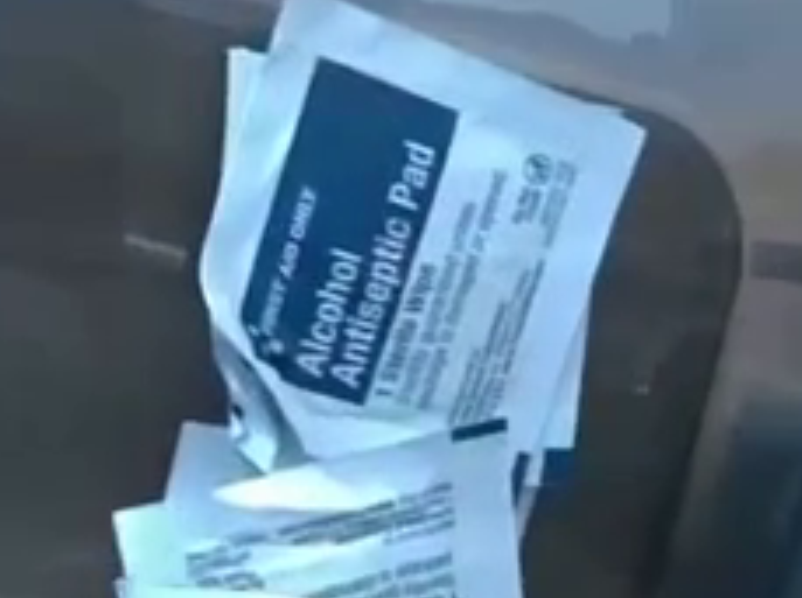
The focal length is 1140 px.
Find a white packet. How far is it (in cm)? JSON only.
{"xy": [422, 190], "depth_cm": 14.2}
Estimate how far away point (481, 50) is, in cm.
14.4
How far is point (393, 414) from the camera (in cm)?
14.7
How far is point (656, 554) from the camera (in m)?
0.173
